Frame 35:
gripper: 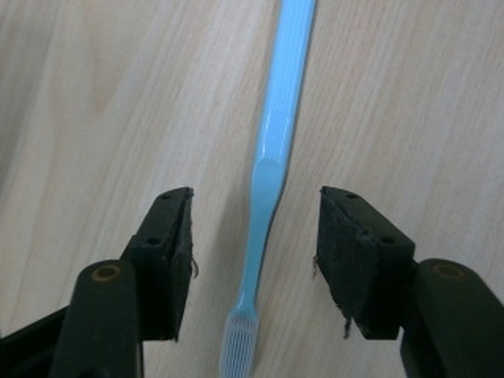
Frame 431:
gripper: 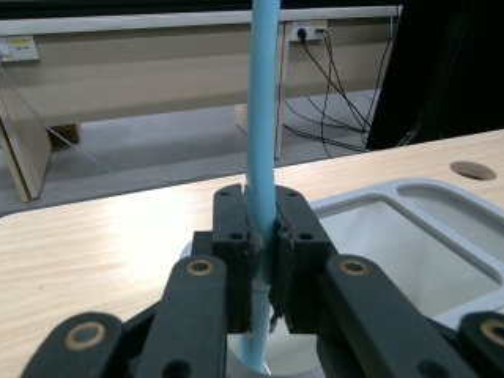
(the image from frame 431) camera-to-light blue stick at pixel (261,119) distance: 8.7 centimeters
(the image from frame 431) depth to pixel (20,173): 137.7 centimeters
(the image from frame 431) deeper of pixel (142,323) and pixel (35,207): pixel (35,207)
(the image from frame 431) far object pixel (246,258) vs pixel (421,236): pixel (421,236)
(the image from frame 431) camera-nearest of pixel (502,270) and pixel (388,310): pixel (388,310)
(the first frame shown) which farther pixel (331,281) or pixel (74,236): pixel (74,236)
